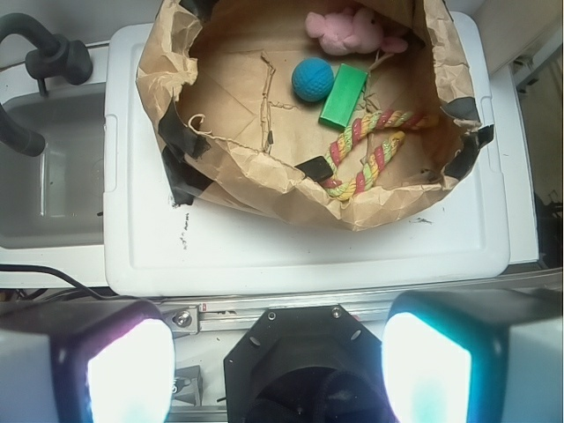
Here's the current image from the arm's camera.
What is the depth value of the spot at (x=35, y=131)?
304 millimetres

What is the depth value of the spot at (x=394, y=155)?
291 millimetres

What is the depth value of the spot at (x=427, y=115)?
281 millimetres

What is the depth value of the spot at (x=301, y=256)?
288 millimetres

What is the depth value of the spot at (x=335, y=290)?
285 millimetres

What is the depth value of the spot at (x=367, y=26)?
278 millimetres

